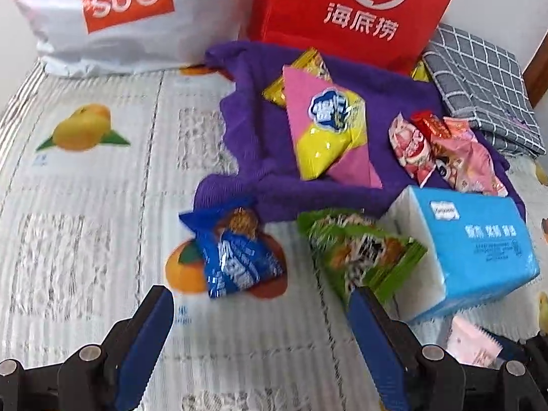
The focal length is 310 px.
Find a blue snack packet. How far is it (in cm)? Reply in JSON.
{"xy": [240, 260], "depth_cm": 19.4}
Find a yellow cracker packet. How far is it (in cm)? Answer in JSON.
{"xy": [310, 62], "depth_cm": 26.4}
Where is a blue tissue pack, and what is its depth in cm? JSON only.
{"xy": [480, 257], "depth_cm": 18.3}
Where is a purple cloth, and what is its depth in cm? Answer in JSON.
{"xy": [256, 137], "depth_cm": 23.1}
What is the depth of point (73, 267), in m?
0.179
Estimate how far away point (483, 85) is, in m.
0.398
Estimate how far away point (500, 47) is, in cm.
45.4
